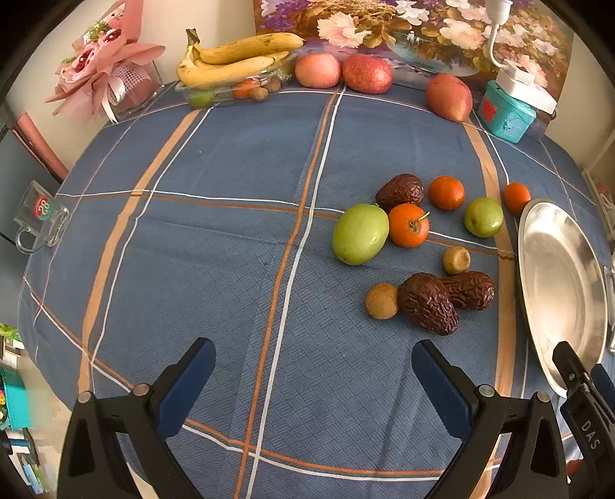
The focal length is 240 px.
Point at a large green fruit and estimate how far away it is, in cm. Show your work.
Location: (361, 231)
Edge pixels: (337, 222), (383, 245)
Span in pixels = √((383 − 337)² + (245 − 222)²) = 51 px
Physical span ≈ 3.8 cm
Distance = focal length × physical span / span in pixels = 240 × 3.8 / 51 = 17.9 cm
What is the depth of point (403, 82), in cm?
29.1
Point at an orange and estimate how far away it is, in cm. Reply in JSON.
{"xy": [447, 193], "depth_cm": 18.2}
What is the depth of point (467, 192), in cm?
20.7
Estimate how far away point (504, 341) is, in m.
0.155
